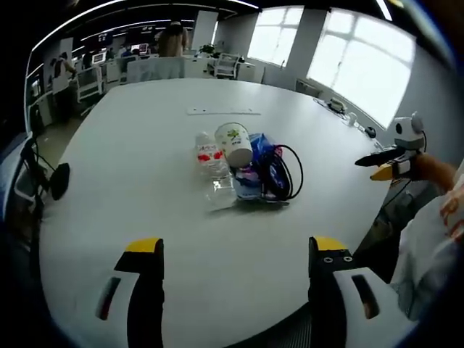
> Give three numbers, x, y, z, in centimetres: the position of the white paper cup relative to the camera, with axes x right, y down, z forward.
[-0.2, -5.2, 27.9]
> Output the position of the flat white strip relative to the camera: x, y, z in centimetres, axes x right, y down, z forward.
[-4.9, -22.0, 53.1]
